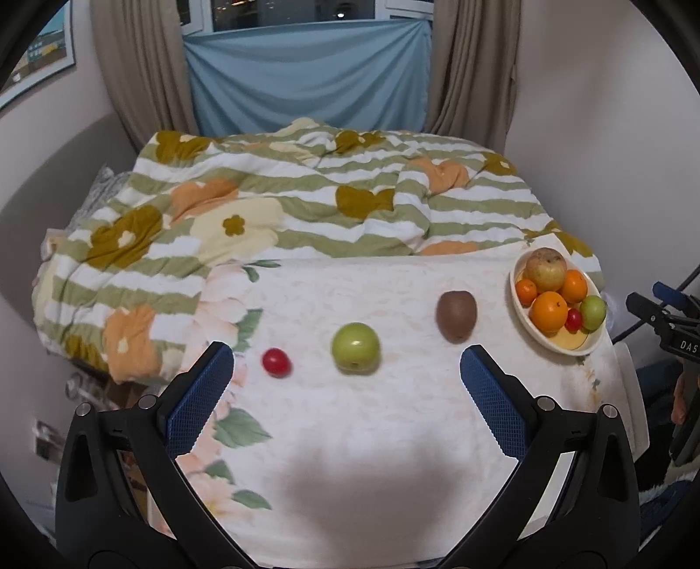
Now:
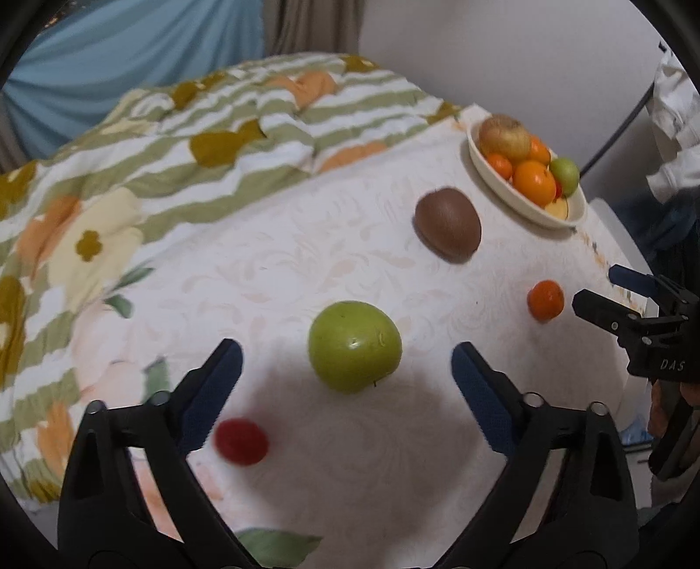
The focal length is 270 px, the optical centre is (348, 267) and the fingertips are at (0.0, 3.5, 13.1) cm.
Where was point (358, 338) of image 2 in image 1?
[357, 341]
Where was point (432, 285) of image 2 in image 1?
[424, 346]
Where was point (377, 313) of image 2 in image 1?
[373, 335]
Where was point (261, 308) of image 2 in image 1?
[326, 312]
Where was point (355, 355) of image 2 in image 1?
[351, 348]
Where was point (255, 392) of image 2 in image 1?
[298, 347]
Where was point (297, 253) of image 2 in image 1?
[359, 295]
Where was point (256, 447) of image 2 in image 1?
[280, 370]
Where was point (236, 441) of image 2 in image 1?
[273, 361]
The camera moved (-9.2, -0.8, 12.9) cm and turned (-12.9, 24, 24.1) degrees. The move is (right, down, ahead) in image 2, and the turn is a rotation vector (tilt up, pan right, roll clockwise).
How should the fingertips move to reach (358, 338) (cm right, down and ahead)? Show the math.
Match in image 1: (357, 341)
Lens distortion: small
Corrected for the turn = (357, 341) rotated by (12.9, -24, -24.1) degrees = (262, 296)
Shift in x = 262 - 358 = -96 px
Pixels from centre = 262 - 348 = -86 px
Depth = (focal length · move right - pixels from centre · move ahead) / shift = (270 · (-9.2) - (-86) · 12.9) / (-96) = (-2484 - (-1109.4)) / (-96) = -1374.6 / (-96) = 14.3 cm
Right of the camera ≈ 0.6 cm
Down from the camera ≈ 3.9 cm
Offset = (right, down, depth) - fingertips = (0.6, 3.9, 14.3) - (0.0, 3.5, 13.1) = (0.6, 0.4, 1.2) cm
Between the fingers? maybe
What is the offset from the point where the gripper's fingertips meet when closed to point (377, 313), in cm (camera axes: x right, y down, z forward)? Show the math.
Match in image 1: (373, 335)
Lens distortion: small
Corrected for the turn = (373, 335) rotated by (12.9, -24, -24.1) degrees = (274, 283)
Shift in x = 274 - 377 = -103 px
Pixels from centre = 274 - 348 = -74 px
Depth = (focal length · move right - pixels from centre · move ahead) / shift = (270 · (-9.2) - (-74) · 12.9) / (-103) = (-2484 - (-954.6)) / (-103) = -1529.4 / (-103) = 14.8 cm
Right of the camera = (x - centre x) · depth / focal length = (377 - 348) · 14.8 / 270 = 1.6 cm
Down from the camera = (y - centre y) · depth / focal length = (313 - 267) · 14.8 / 270 = 2.5 cm
Offset = (right, down, depth) - fingertips = (1.6, 2.5, 14.8) - (0.0, 3.5, 13.1) = (1.6, -1.0, 1.7) cm
Between the fingers? no
